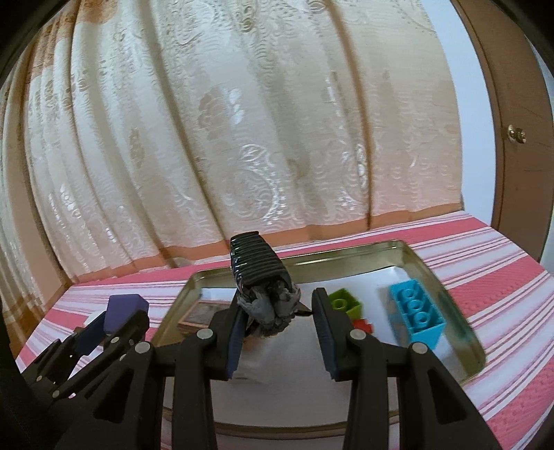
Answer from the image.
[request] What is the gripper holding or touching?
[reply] A dark, ribbed object
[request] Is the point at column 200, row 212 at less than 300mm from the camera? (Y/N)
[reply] N
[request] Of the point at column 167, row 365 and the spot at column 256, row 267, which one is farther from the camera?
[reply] spot at column 256, row 267
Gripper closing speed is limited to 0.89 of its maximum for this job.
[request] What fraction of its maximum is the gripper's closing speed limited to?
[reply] 0.89
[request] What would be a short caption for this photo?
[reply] Robot gripper over a tray by a curtained window
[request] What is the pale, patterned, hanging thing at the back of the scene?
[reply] A curtain
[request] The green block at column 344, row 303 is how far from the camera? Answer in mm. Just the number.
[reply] 183
